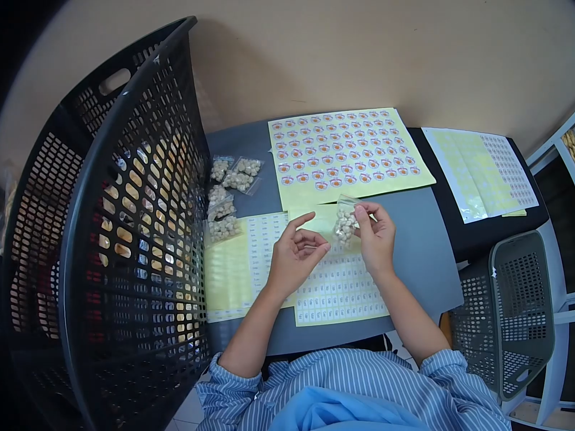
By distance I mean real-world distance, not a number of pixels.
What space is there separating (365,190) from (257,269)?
0.817 feet

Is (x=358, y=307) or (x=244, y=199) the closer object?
(x=358, y=307)

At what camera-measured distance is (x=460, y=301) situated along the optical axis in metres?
0.306

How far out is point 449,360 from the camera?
210mm

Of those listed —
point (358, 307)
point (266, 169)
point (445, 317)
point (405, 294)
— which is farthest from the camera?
point (445, 317)

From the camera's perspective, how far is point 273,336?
1.077 ft

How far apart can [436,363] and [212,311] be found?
38.3 cm

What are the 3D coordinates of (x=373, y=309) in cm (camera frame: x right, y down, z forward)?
(14.1, 15.7, 32.7)

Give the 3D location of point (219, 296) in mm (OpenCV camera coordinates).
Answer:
(-127, 143, 367)

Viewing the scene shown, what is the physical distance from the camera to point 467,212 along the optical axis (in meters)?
0.440

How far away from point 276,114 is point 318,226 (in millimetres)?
300

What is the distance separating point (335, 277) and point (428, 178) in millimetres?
292

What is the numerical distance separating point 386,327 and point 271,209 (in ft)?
0.981

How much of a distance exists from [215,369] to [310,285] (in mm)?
214

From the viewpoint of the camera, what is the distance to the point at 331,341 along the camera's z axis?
12.64 inches

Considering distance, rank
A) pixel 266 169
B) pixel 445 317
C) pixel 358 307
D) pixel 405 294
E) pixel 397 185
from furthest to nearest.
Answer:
pixel 445 317 → pixel 266 169 → pixel 397 185 → pixel 358 307 → pixel 405 294

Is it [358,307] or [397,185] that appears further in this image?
[397,185]

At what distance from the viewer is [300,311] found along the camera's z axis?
34.0cm

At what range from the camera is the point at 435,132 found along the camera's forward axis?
540 millimetres

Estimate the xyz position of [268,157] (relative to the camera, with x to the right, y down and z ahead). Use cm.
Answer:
(-4.3, -12.5, 46.6)

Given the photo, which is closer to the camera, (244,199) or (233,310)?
(233,310)

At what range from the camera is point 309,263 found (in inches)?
12.06

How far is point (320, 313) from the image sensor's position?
1.100 feet
